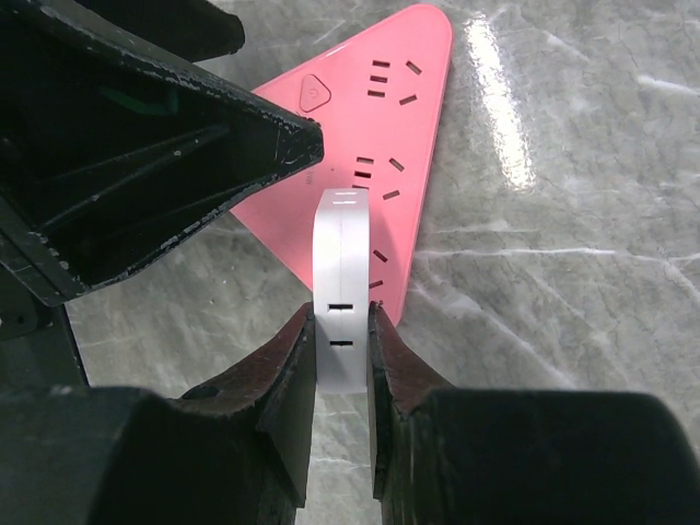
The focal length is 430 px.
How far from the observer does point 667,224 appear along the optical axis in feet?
0.632

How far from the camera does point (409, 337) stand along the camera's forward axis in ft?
0.759

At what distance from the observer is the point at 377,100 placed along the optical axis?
188 millimetres

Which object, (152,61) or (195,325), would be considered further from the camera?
(195,325)

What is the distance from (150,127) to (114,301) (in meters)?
0.221

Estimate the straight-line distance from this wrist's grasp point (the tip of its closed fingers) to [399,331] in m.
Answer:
0.090

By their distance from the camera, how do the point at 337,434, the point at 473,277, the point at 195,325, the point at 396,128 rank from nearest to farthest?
the point at 337,434
the point at 396,128
the point at 473,277
the point at 195,325

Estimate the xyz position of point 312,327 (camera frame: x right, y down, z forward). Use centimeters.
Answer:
(-1.3, 1.8, 11.8)

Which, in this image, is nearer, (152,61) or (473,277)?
(152,61)

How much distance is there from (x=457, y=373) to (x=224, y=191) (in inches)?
6.18

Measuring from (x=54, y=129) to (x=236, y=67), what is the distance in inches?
6.66

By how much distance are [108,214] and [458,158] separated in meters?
0.159

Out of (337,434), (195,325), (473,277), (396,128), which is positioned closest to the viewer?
(337,434)

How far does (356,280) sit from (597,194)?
14.0 cm

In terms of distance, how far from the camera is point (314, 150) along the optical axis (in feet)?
0.446

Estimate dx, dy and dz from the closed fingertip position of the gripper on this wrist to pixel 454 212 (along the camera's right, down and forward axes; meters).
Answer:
(0.054, -0.042, 0.069)

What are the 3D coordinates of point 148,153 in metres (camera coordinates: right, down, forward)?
(-0.052, -0.026, 0.106)

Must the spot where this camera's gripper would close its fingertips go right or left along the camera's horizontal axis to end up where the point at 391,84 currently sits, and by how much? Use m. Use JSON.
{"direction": "right", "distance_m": 0.020}

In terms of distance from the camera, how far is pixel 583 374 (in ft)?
0.687

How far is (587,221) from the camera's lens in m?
0.201

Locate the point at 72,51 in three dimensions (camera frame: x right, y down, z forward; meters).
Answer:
(-0.058, -0.042, 0.086)

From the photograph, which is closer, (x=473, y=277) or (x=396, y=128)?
(x=396, y=128)

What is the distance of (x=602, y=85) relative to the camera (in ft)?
0.635

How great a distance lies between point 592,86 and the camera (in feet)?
0.639

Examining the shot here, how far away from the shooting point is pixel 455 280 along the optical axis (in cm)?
22.1

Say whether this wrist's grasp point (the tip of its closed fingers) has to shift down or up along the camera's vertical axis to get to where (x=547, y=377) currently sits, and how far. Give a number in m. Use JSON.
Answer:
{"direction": "down", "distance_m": 0.041}

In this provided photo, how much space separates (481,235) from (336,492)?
16.8 centimetres
